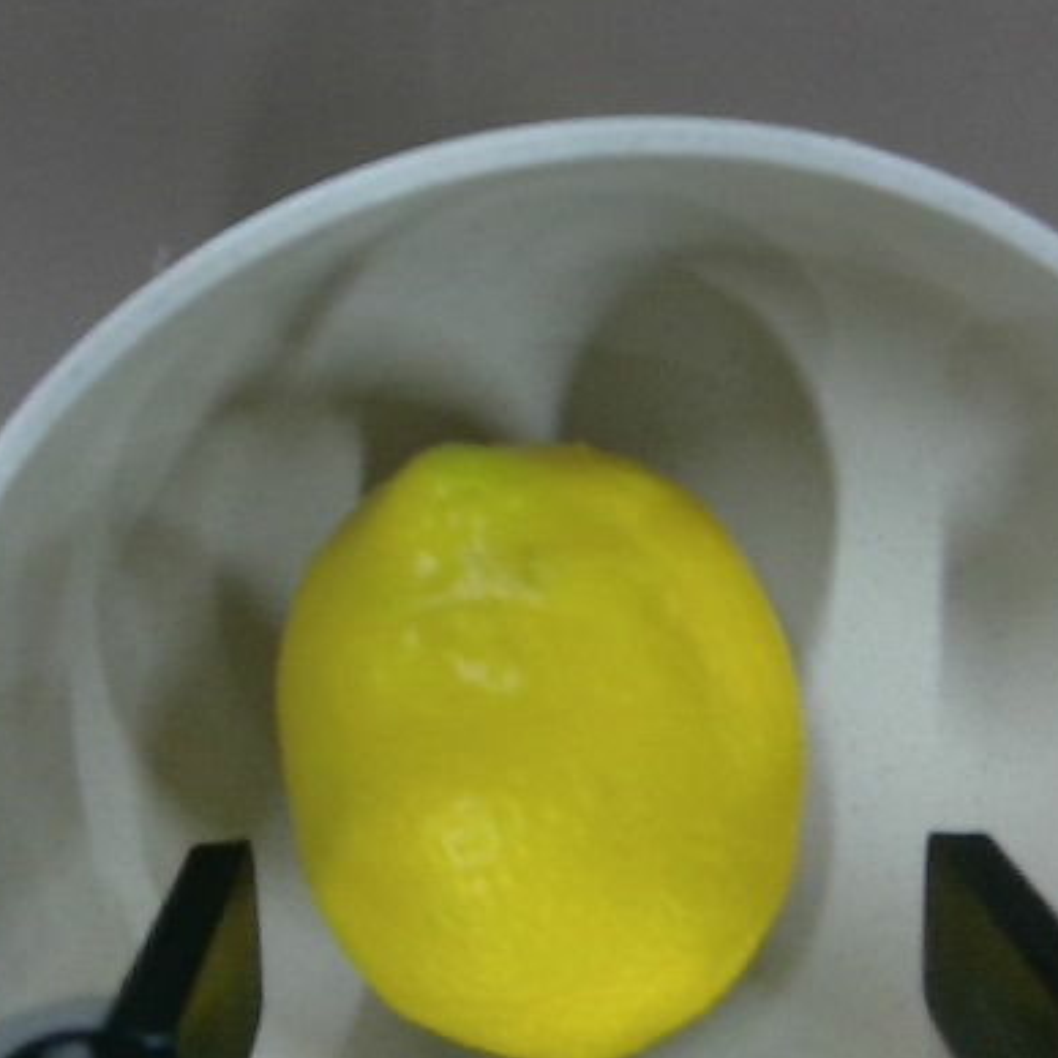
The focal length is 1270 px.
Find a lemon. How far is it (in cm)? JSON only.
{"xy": [543, 704], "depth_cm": 13.8}
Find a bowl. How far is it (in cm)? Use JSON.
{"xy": [1004, 508], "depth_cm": 16.8}
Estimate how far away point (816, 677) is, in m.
0.195
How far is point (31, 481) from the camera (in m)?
0.121
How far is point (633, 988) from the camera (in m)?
0.151
